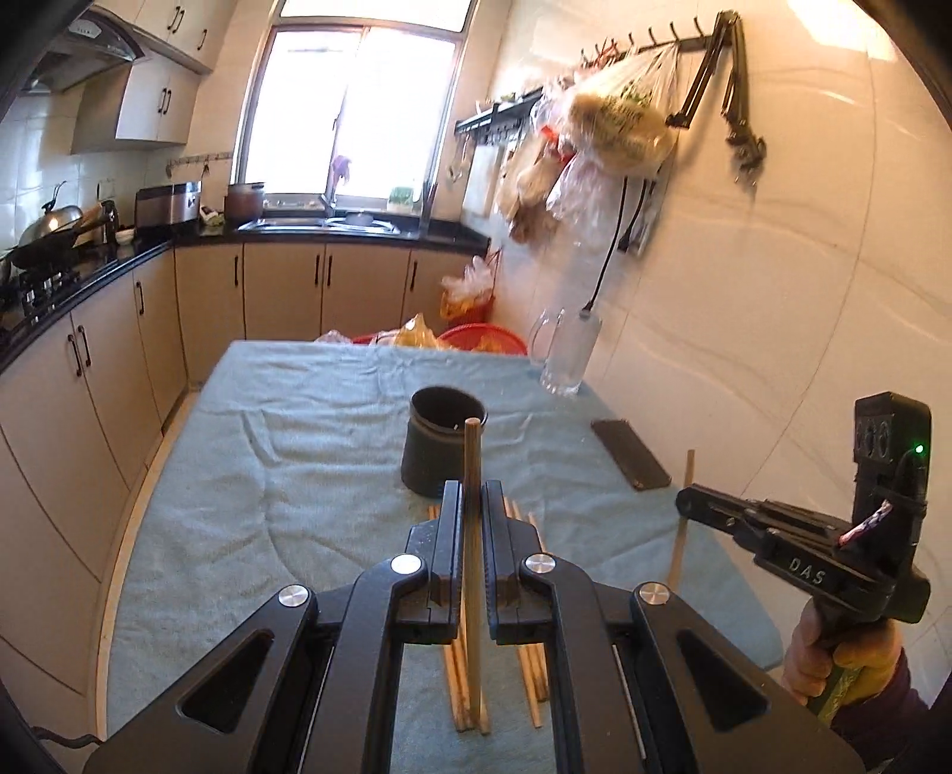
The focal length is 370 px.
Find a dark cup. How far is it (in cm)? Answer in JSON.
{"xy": [441, 412], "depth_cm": 40.6}
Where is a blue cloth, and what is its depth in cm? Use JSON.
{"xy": [279, 484], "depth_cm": 35.2}
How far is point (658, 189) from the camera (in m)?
0.635
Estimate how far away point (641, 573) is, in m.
0.352
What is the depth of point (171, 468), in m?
0.312
